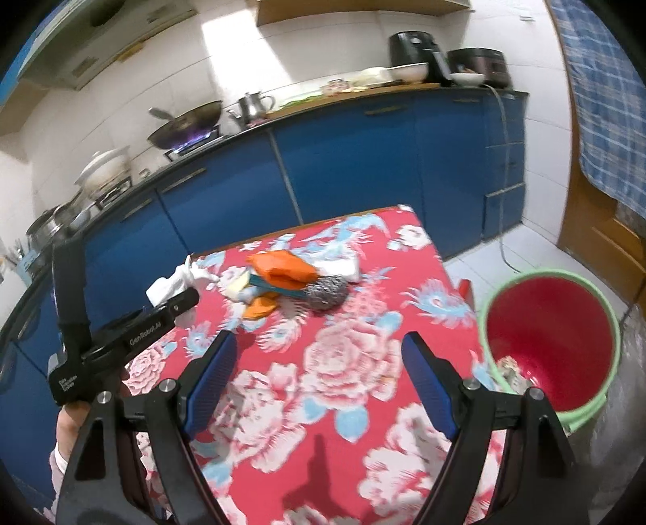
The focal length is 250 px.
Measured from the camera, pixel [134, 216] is 0.610 meters away.
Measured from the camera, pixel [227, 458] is 0.191 meters away.
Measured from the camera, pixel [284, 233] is 0.541 meters away.
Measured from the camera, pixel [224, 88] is 0.861 meters away.
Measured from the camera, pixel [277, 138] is 0.631 meters away.
